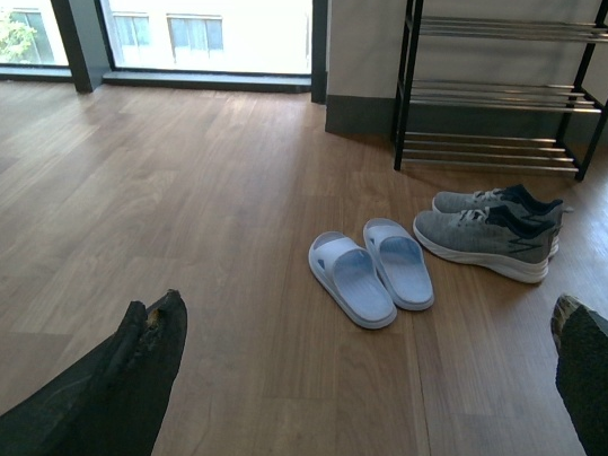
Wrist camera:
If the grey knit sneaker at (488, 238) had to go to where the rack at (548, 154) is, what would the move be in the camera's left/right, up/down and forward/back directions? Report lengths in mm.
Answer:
Right 335 mm, up 215 mm and forward 444 mm
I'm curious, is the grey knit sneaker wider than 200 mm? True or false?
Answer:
False
